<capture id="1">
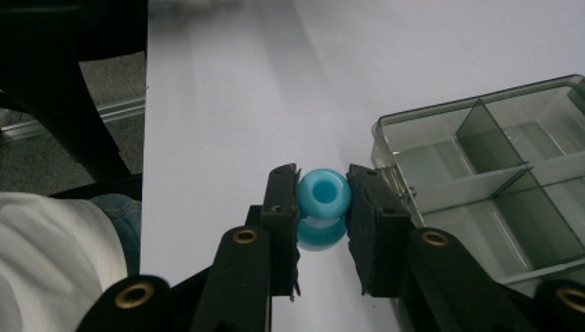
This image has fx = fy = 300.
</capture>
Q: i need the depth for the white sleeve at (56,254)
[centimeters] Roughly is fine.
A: ~26 cm
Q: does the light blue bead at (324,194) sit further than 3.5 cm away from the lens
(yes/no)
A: yes
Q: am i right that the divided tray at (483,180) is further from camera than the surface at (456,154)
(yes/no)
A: no
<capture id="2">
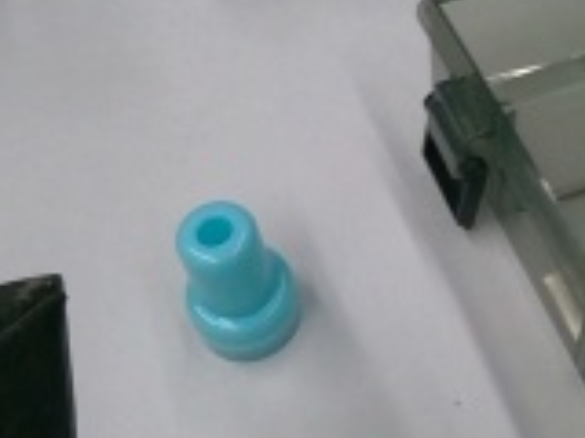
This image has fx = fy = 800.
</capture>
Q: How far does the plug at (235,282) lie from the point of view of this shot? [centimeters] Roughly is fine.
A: ~17 cm
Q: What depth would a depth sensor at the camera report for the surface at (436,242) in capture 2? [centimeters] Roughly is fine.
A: ~21 cm
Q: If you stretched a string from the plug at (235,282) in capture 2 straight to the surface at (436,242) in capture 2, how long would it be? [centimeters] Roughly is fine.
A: ~6 cm
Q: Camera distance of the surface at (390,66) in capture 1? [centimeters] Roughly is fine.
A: ~25 cm
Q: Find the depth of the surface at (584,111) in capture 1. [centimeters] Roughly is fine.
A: ~18 cm
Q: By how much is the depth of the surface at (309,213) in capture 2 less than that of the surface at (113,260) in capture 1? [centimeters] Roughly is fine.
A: 7 cm
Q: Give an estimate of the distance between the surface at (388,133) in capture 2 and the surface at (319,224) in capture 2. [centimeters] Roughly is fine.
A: ~4 cm
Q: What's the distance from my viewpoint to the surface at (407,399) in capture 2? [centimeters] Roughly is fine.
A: ~18 cm
